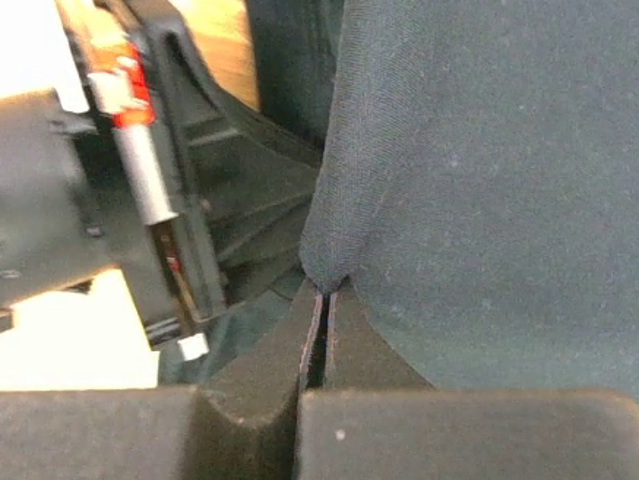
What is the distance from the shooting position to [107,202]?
0.147 metres

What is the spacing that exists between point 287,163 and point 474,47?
0.227 ft

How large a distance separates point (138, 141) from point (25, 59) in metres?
0.119

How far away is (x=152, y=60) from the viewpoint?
0.130m

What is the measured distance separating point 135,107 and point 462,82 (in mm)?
97

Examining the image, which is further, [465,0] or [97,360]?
[97,360]

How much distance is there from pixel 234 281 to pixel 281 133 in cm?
5.2

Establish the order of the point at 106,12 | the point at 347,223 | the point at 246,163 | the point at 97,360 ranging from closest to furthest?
the point at 106,12
the point at 347,223
the point at 246,163
the point at 97,360

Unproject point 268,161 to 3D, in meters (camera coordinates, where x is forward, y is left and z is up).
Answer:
(0.183, 0.016, 0.025)

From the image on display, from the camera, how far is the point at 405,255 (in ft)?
0.606

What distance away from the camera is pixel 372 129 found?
0.154 metres

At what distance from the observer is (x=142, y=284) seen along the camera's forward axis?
0.163 m

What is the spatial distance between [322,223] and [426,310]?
0.203ft

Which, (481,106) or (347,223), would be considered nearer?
(347,223)

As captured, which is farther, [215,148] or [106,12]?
[215,148]

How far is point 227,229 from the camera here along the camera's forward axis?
0.185m

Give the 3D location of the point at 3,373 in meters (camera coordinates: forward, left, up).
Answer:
(0.293, 0.155, -0.065)

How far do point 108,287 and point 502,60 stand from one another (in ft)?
0.631

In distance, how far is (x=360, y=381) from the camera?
84 mm

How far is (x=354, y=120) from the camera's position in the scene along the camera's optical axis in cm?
15.0

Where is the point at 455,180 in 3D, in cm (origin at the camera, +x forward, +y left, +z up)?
(18.3, -4.4, 1.9)

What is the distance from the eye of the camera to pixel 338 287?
139mm

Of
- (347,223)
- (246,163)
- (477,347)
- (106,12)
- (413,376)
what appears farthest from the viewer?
(477,347)
